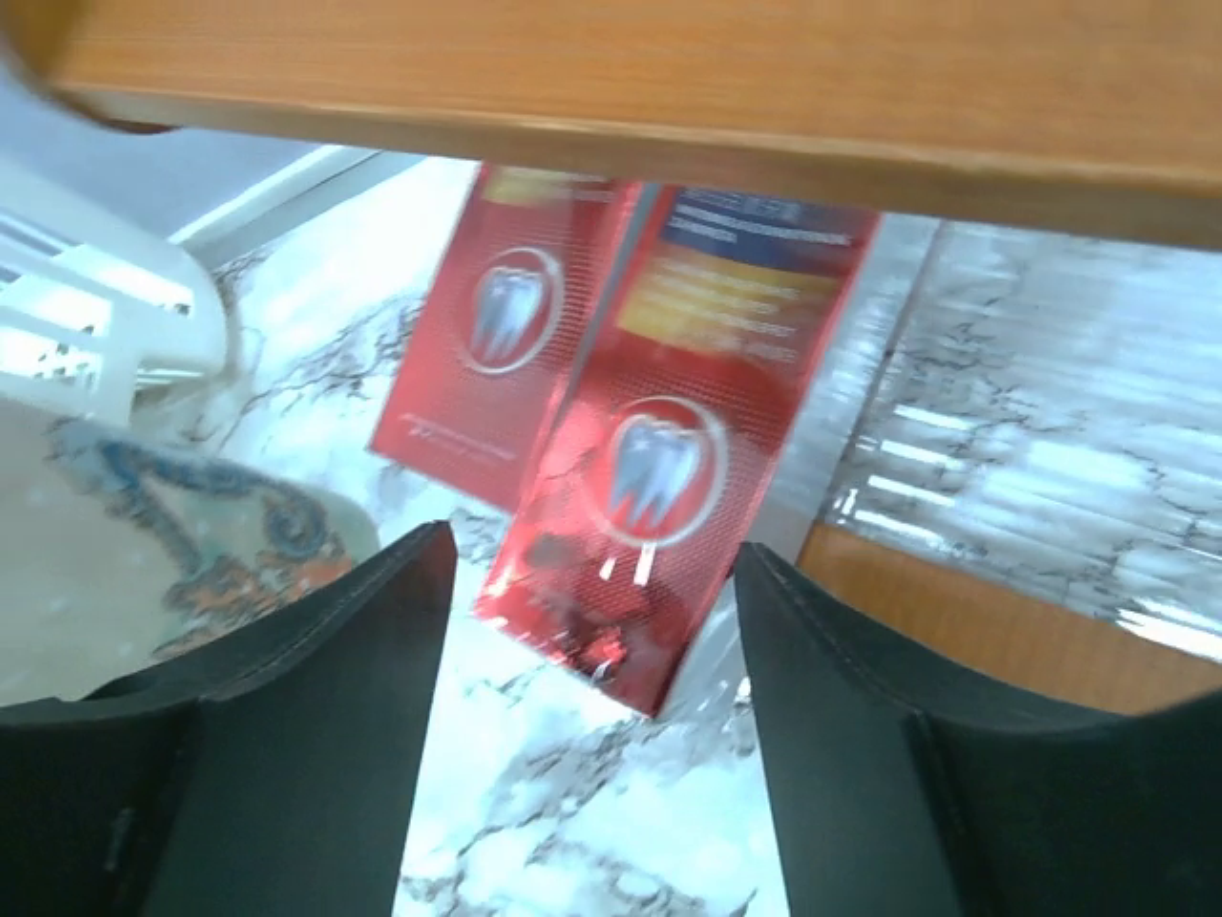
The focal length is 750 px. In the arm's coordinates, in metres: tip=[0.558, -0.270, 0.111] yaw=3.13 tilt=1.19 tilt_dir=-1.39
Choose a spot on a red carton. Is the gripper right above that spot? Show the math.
Red carton: pixel (655, 467)
Spot straight below the gripper: (623, 572)
Gap right in the picture ≈ 0.009 m
Gap up in the picture ≈ 0.023 m
Picture right, in the arm's axes = (cos(yaw), sin(yaw)) = (cos(3.13), sin(3.13)) = (-1.000, 0.012)
Picture up, in the arm's axes = (-sin(yaw), cos(yaw)) = (-0.012, -1.000)
Move = gap right · picture right + gap up · picture up = 0.009 · (-1.000, 0.012) + 0.023 · (-0.012, -1.000) = (-0.009, -0.023) m
New position = tip + move = (0.558, -0.270) + (-0.009, -0.023) = (0.549, -0.293) m
Length of the move = √((-0.009)² + (-0.023)²) = 0.025 m
Lined up (within 0.02 m)? 0.025 ≥ 0.02, so no
